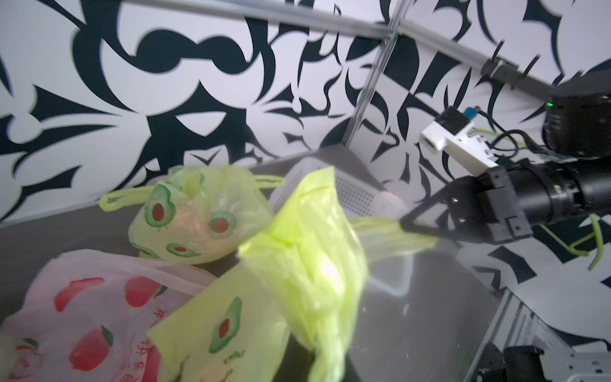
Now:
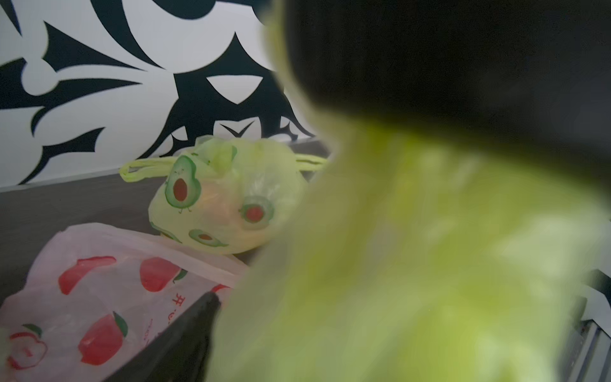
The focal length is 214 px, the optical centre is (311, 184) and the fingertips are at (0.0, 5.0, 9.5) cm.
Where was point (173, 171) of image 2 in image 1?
[151, 198]
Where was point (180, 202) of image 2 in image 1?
[158, 222]
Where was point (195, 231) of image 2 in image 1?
[172, 245]
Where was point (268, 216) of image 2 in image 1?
[232, 226]
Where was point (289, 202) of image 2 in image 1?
[248, 214]
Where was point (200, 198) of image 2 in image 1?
[175, 217]
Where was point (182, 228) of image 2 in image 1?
[160, 244]
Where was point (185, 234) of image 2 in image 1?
[163, 248]
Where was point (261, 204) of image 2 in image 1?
[225, 218]
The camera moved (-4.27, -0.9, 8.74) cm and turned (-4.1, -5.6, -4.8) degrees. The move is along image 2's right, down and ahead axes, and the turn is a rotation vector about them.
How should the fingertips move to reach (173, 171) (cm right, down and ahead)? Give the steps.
Match in image 1: (151, 198)
Lens distortion: small
With the camera's turn undone = (151, 198) rotated by (4.1, 5.6, 4.8) degrees = (182, 171)
Parallax in x = 182 − 173 = 9 px, too small to triangulate
Estimated depth ≈ 27.4 cm
Right of the camera ≈ -17.8 cm
Down from the camera ≈ -1.5 cm
From the fingertips = (right, down, depth) − fingertips = (-17.8, -1.5, 27.4) − (0.0, 5.0, 9.5) = (-17.8, -6.5, 17.9) cm
If I closed now, would that point be between the fingertips? no
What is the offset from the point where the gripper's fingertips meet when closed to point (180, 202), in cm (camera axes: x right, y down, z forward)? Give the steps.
Match in image 1: (158, 222)
Lens distortion: small
With the camera's turn undone = (158, 222) rotated by (4.1, 5.6, 4.8) degrees = (187, 193)
Parallax in y = 193 − 202 = -9 px, too small to triangulate
Estimated depth ≈ 26.5 cm
Right of the camera = (x − centre x) × depth ÷ focal length = (180 − 311) × 26.5 ÷ 214 = -16.2 cm
Down from the camera = (y − centre y) × depth ÷ focal length = (202 − 184) × 26.5 ÷ 214 = 2.2 cm
From the fingertips = (right, down, depth) − fingertips = (-16.2, 2.2, 26.5) − (0.0, 5.0, 9.5) = (-16.2, -2.8, 17.0) cm
If I closed now, would that point be between the fingertips? no
